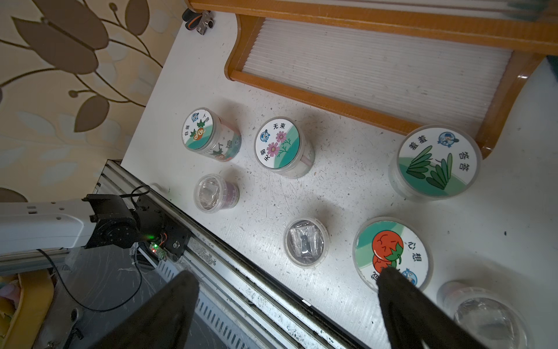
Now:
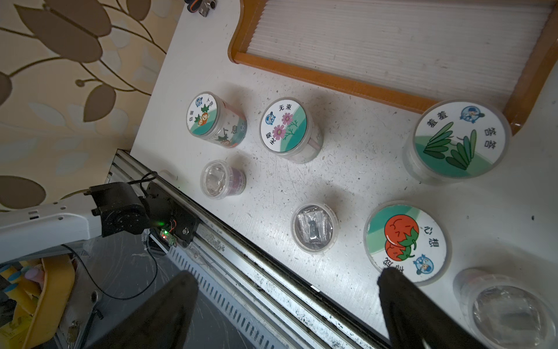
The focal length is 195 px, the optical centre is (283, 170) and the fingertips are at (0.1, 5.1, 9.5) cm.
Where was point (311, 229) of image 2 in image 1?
[302, 243]
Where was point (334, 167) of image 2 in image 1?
[325, 183]
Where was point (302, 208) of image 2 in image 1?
[295, 222]
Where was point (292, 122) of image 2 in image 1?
[286, 140]
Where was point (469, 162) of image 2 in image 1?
[446, 182]
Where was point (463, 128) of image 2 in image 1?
[440, 152]
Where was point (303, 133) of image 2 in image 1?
[296, 150]
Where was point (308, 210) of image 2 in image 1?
[300, 225]
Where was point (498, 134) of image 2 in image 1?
[470, 158]
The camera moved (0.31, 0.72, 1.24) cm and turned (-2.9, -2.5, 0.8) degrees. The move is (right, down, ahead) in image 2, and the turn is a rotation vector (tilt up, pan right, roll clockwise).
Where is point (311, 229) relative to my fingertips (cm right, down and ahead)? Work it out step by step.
Same point in image 1: (302, 243)
Lens distortion: small
Without the rotation = (302, 243) rotated by (2.9, 2.5, -0.8) degrees = (311, 232)
Shift in y = 232 - 229 = 3 px, too small to triangulate
Depth ≈ 28.3 cm
Right of the camera ≈ 4.0 cm
Down from the camera ≈ 7.9 cm
Offset = (right, down, depth) - fingertips = (4.0, 7.9, 28.3) - (0.1, 5.1, 9.5) = (3.9, 2.8, 18.8) cm
Is that point where the fingertips would close? no
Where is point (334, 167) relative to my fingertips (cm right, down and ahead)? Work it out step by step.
Same point in image 1: (325, 183)
Lens distortion: small
Without the rotation = (325, 183) rotated by (2.9, 2.5, -0.8) degrees = (334, 173)
Shift in y = 173 - 167 = 6 px, too small to triangulate
Depth ≈ 33.9 cm
Right of the camera = (x - centre x) * depth / focal length = (334 - 283) * 33.9 / 195 = 8.9 cm
Down from the camera = (y - centre y) * depth / focal length = (167 - 170) * 33.9 / 195 = -0.5 cm
Offset = (right, down, depth) - fingertips = (8.9, -0.5, 33.9) - (0.1, 5.1, 9.5) = (8.8, -5.6, 24.4) cm
Is that point where the fingertips would close? no
